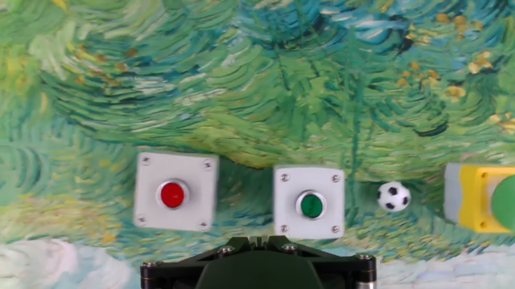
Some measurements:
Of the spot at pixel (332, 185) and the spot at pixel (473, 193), the spot at pixel (332, 185) is higher.
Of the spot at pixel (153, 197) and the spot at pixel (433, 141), the spot at pixel (153, 197) is higher.
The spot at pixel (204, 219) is 8.1 centimetres above the table.
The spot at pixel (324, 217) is 7.3 centimetres above the table.
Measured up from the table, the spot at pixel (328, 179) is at 7.4 centimetres.
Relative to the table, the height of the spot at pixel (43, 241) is 0.0 centimetres.
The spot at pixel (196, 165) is 8.1 centimetres above the table.
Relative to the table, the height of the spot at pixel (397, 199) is 3.0 centimetres.
